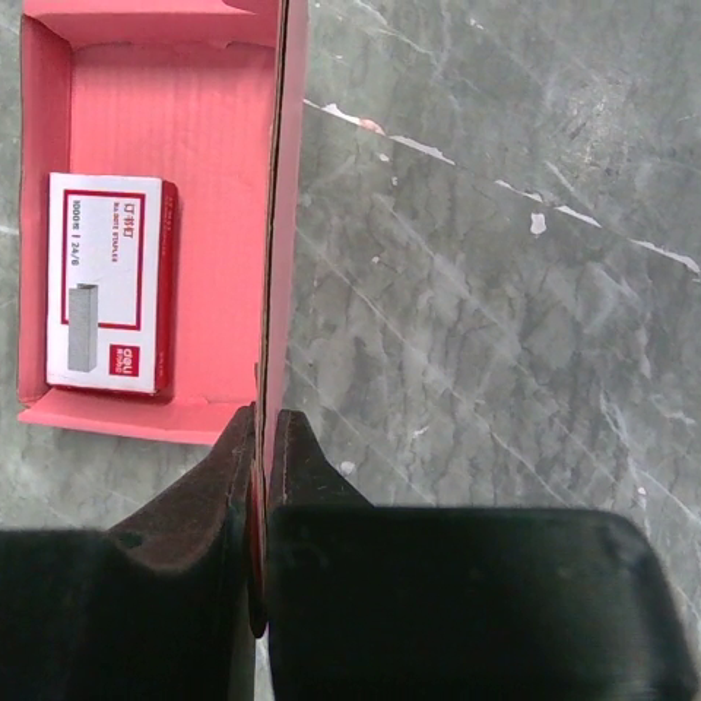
Operator: What is the lateral distance, with direction, from the gripper tips to the box at pixel x=108, y=211 in cm?
Robot: left 5.4 cm
Operator: how far forward must the claw go to be level with the box at pixel x=108, y=211
Report lengths in cm.
Robot: 7.8 cm
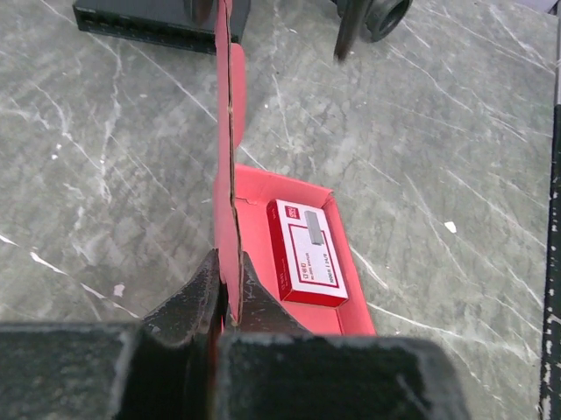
Operator: What is the lateral distance, with direction, from the gripper tips to the small red-and-white card box at pixel x=308, y=267 in cm?
Robot: right 4.1 cm
Operator: how far forward must the claw go to be level with the small red-and-white card box at pixel x=308, y=267
Report lengths in cm.
Robot: 3.3 cm
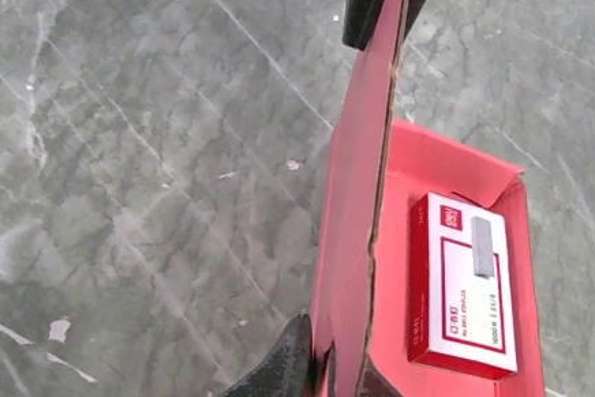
Operator: What is the lateral distance, with direction, from the gripper tips to the small red-and-white card box at pixel x=461, y=330 in cm?
Robot: right 4.5 cm
Operator: how far forward must the claw go to be level with the small red-and-white card box at pixel x=461, y=330
Report lengths in cm.
Robot: 3.1 cm
